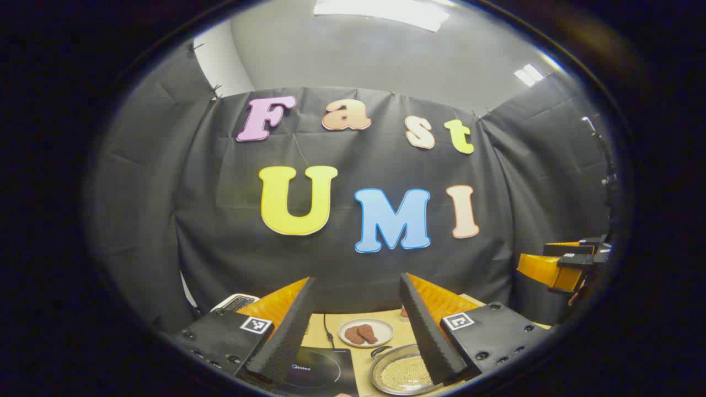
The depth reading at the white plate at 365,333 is 45.6 cm.
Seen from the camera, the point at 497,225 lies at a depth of 70.5 cm.
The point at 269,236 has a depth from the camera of 60.6 cm.
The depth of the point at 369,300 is 63.3 cm.
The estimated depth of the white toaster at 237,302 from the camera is 41.9 cm.
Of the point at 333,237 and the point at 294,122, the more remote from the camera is the point at 294,122.
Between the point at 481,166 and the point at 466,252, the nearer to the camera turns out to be the point at 466,252.
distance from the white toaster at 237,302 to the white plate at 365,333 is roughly 47.2 cm
